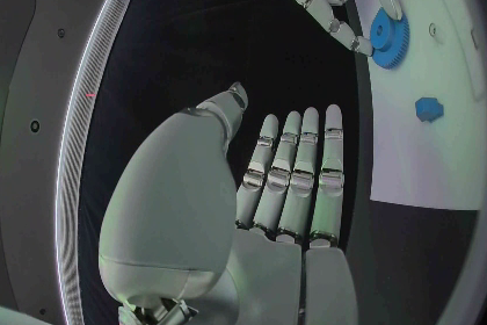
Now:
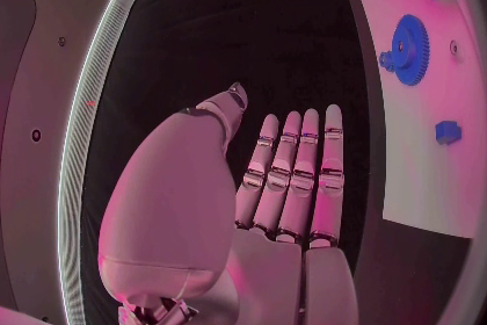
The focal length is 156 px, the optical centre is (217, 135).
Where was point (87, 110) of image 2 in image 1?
[86, 101]
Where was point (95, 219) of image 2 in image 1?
[93, 212]
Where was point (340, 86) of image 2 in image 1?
[335, 82]
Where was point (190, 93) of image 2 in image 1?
[189, 86]
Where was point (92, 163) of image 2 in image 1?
[90, 154]
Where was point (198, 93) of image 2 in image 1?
[197, 86]
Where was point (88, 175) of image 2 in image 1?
[86, 167]
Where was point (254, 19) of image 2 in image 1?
[253, 14]
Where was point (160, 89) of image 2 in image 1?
[159, 82]
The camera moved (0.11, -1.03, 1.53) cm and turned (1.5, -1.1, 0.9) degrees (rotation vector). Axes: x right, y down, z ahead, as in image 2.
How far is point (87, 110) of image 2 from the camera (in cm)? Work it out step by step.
In image 1: (86, 101)
Lens distortion: too large to triangulate
Estimated depth ≈ 101.9 cm
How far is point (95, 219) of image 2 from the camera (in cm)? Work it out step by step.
In image 1: (93, 212)
Lens distortion: too large to triangulate
Estimated depth ≈ 86.1 cm
